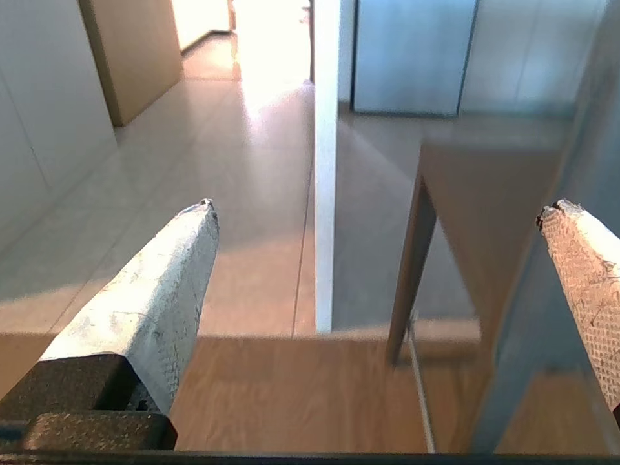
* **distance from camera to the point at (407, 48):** 2219 millimeters
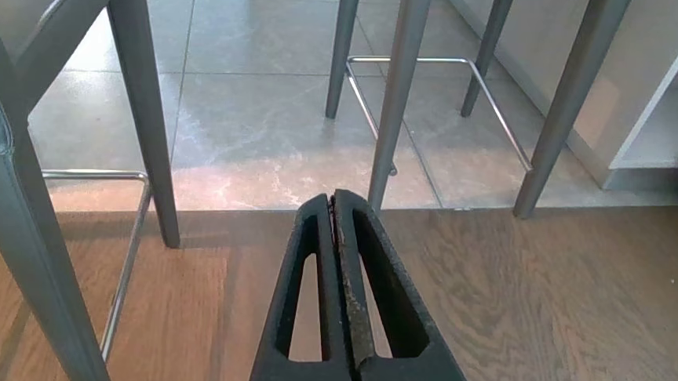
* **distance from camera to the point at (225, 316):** 848 millimeters
